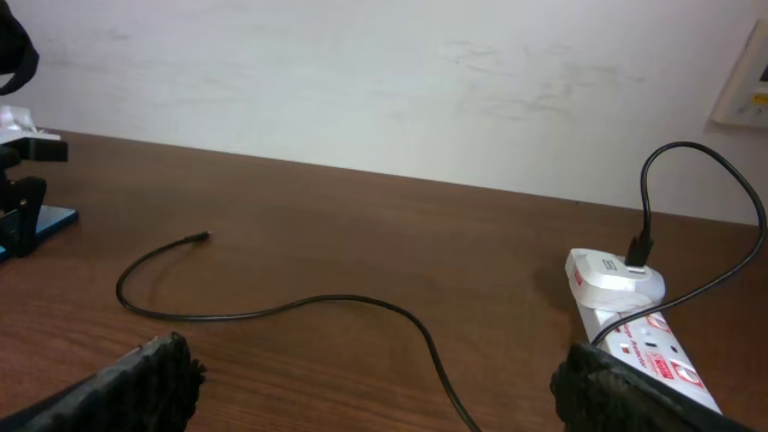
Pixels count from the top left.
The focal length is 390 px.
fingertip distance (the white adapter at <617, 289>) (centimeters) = 30.6
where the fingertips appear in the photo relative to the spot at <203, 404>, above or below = above
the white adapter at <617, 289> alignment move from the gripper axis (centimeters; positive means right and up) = (19.8, -12.1)
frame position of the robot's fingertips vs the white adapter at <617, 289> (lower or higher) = lower
